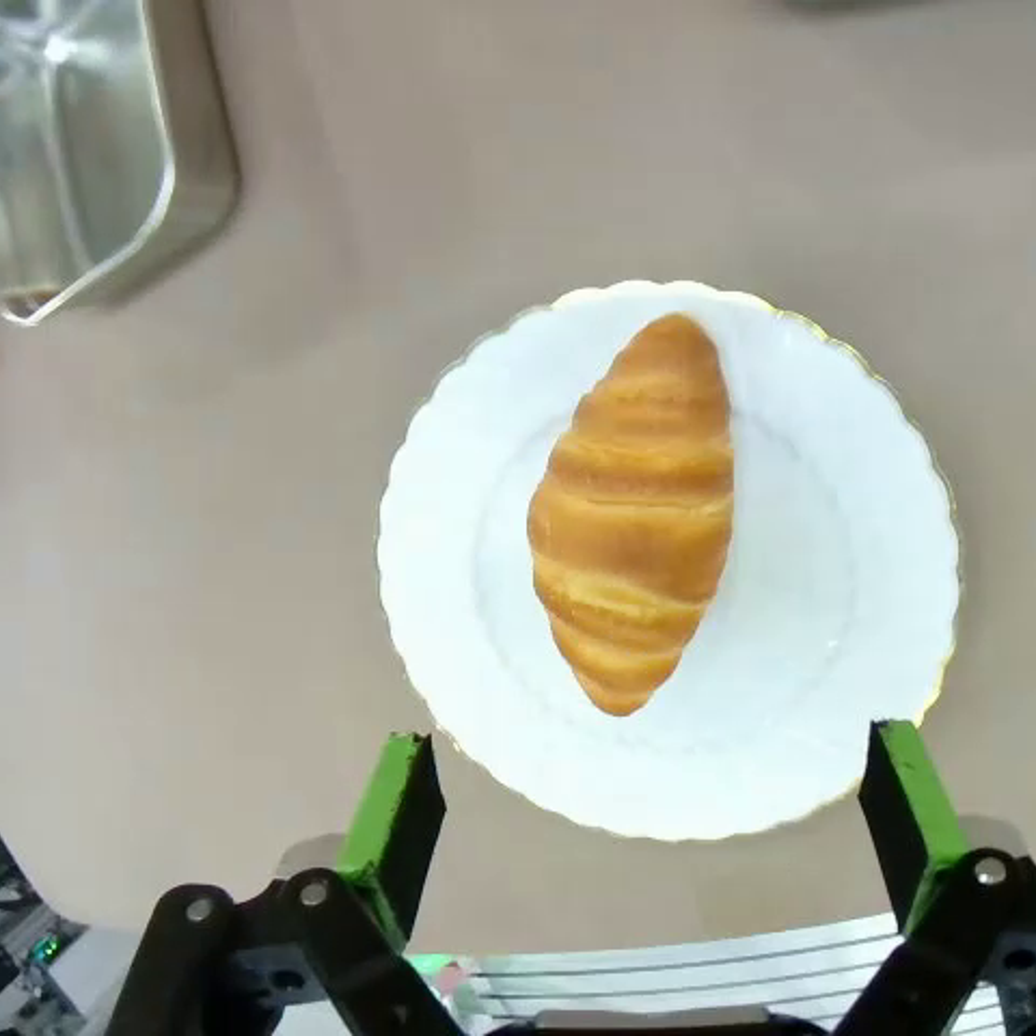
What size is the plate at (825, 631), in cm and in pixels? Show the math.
Actual span: about 22.0 cm
Opposite edges: (378, 561), (957, 561)
Apparent span = 957 - 378 = 579 px
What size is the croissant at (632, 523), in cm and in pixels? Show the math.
Actual span: about 12.2 cm
Opposite edges: (572, 666), (711, 341)
Apparent span = sqrt((711 - 572)^2 + (666 - 341)^2) = 353 px
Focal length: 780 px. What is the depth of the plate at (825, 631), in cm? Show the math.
Distance = focal length * actual span / apparent span = 780 * 22.0 / 579 = 29.6 cm
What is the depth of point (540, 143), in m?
0.259
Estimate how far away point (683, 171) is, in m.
0.253
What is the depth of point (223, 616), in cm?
34.4
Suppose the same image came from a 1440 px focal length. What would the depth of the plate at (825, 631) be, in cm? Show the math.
Distance = focal length * actual span / apparent span = 1440 * 22.0 / 579 = 54.7 cm
